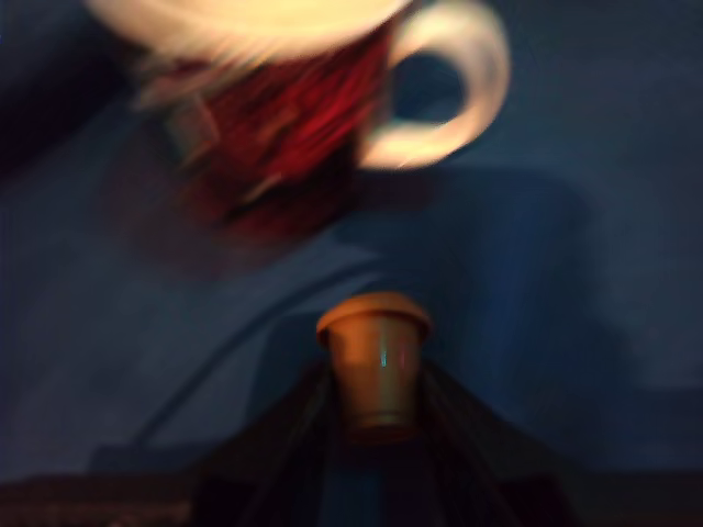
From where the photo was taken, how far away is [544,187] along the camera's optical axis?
0.19 metres

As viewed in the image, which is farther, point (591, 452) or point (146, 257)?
point (146, 257)

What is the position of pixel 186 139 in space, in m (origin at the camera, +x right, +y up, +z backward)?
(-0.044, 0.033, -0.129)

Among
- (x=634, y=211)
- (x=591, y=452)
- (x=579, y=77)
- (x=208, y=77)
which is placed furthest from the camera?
(x=579, y=77)

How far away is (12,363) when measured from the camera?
0.453 feet

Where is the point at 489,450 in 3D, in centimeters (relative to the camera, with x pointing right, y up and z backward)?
(2.2, -3.0, -8.2)

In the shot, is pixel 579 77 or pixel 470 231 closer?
pixel 470 231

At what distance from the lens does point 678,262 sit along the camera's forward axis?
17.7 centimetres

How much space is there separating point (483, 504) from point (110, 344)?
0.375ft

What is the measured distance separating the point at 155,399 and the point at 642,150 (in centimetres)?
20.0

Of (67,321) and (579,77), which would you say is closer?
(67,321)

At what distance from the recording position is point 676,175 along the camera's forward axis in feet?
0.64

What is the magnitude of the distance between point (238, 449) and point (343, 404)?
0.04 m

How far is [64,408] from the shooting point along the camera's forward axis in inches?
5.27

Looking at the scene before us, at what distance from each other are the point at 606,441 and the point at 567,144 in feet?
0.38

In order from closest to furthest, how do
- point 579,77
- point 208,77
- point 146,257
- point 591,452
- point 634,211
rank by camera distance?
point 208,77, point 591,452, point 146,257, point 634,211, point 579,77

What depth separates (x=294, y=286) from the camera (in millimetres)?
162

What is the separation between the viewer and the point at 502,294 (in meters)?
0.16

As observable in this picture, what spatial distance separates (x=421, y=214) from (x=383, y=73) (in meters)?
0.06

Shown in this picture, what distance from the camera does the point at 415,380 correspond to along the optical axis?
0.12 metres

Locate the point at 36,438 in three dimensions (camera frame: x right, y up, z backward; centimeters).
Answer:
(-8.2, -4.4, -12.9)

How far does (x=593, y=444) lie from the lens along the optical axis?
142mm

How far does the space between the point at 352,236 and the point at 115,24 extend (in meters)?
0.09
